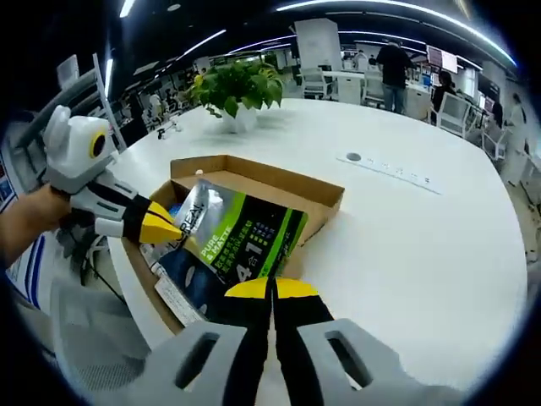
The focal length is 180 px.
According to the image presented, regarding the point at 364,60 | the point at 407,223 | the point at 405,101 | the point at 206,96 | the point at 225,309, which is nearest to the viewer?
the point at 225,309

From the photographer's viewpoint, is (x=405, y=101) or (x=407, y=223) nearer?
(x=407, y=223)

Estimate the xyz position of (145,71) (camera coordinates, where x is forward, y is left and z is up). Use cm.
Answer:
(367.3, 422.9, 434.1)

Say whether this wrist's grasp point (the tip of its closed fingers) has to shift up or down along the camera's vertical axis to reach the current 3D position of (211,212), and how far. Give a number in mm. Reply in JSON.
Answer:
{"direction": "up", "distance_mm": 42}

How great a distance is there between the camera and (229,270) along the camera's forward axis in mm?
144

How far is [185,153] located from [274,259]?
659 millimetres

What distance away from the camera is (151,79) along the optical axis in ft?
13.050

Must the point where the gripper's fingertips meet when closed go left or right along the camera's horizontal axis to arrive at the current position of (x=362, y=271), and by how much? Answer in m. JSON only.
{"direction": "right", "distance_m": 0.121}

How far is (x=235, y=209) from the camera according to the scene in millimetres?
168

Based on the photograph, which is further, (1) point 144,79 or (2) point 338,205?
(1) point 144,79

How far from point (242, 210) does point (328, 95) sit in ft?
10.967

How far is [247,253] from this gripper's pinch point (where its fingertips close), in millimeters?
39

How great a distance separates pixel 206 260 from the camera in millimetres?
152

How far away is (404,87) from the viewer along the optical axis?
1.567 m

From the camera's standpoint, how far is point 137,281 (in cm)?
25.5

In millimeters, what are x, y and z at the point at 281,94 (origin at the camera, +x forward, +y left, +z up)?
(576, -37, 390)

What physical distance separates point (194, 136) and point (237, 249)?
0.798 meters

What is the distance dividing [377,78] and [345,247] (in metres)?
3.137

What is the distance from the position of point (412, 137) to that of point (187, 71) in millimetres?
6795

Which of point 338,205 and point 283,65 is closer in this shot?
point 338,205

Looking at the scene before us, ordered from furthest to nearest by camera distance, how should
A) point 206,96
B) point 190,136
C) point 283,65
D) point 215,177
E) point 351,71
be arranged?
1. point 283,65
2. point 351,71
3. point 190,136
4. point 206,96
5. point 215,177

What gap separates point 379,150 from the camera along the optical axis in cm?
43.4

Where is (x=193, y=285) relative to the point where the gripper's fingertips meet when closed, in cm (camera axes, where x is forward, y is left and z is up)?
(1.5, 8.4, -2.5)

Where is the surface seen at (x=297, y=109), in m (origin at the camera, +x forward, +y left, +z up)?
(0.806, -0.135, 0.453)

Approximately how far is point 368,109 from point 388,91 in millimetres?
2076

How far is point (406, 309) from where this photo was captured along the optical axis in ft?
0.515

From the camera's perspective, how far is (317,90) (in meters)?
2.709
